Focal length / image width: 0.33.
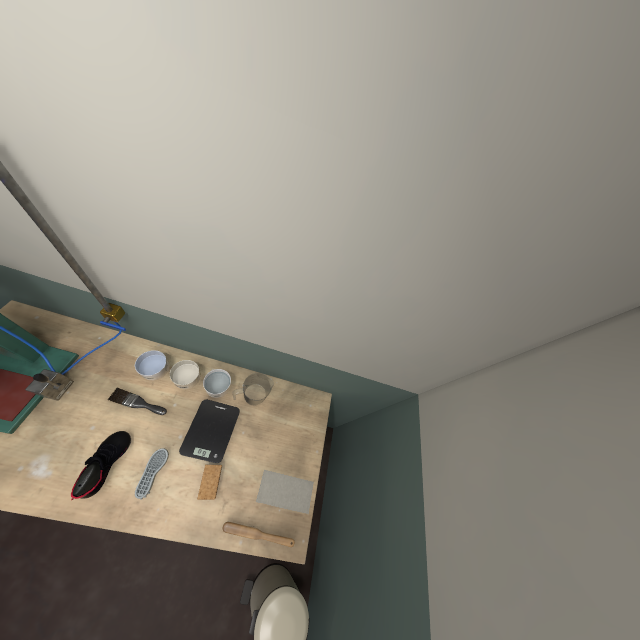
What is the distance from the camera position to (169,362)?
109.4 cm

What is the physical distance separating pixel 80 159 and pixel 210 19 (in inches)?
14.51

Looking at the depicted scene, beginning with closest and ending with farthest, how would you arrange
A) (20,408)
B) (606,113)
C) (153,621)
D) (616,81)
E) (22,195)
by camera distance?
(616,81)
(606,113)
(22,195)
(20,408)
(153,621)

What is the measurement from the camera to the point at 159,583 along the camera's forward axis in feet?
4.159

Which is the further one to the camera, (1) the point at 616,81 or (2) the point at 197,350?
(2) the point at 197,350

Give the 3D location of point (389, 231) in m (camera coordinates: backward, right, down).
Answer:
(-0.449, 0.131, -0.167)

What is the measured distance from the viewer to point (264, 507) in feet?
3.056

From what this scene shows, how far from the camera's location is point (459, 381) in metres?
0.855

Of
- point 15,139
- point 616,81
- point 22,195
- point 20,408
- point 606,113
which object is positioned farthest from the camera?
point 20,408

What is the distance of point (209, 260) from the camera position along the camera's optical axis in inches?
23.81

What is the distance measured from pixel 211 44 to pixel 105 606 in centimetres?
218.1

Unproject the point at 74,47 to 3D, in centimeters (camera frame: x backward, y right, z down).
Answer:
(-31.8, -32.9, -36.5)

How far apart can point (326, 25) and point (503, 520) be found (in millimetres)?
986

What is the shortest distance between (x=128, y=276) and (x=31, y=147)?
34.5 cm

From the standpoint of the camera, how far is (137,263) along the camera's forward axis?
669mm

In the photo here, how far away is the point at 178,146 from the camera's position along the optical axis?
1.298 feet

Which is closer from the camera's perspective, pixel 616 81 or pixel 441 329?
pixel 616 81

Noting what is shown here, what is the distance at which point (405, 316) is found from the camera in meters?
0.640

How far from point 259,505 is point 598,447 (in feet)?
3.370

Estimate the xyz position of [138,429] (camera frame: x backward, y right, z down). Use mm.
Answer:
(-938, -716, 432)

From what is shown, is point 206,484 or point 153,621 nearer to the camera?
point 206,484

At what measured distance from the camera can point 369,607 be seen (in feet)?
3.013

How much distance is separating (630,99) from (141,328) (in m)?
1.387
